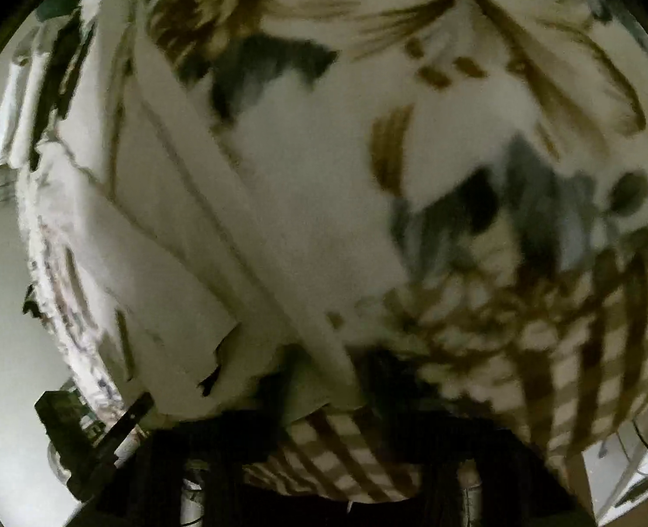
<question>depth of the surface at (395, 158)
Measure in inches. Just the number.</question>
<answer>2.6</answer>
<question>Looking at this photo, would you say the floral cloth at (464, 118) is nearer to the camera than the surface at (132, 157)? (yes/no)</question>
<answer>yes</answer>
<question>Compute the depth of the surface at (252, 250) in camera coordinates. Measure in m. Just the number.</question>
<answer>0.094</answer>
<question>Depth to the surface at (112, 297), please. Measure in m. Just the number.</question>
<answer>0.160</answer>
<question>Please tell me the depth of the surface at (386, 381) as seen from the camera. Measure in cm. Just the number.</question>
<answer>8.3</answer>
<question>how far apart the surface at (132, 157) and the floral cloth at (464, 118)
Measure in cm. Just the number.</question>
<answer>15.0</answer>
